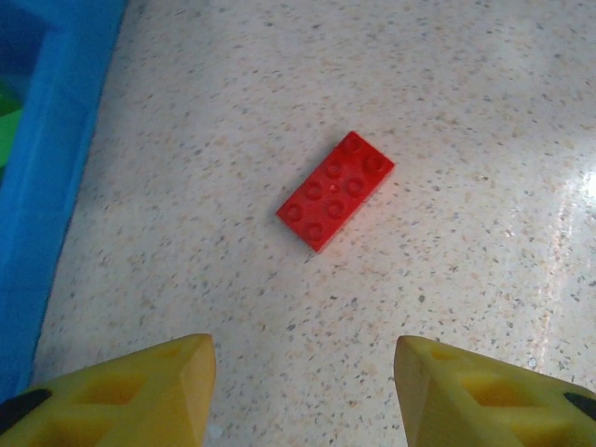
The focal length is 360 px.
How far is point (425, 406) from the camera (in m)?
0.072
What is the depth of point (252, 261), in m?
0.216
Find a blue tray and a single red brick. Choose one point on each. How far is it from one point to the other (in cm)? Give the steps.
Blue tray: pixel (47, 140), depth ~ 19.2 cm
Single red brick: pixel (335, 191), depth ~ 19.6 cm
Gap in the image plane ~ 15.7 cm
Depth gap = 19.6 - 19.2 = 0.4 cm
Total distance = sqrt(gap in the image plane**2 + depth gap**2) = sqrt(15.7**2 + 0.4**2) = 15.7 cm
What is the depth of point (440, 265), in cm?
19.9
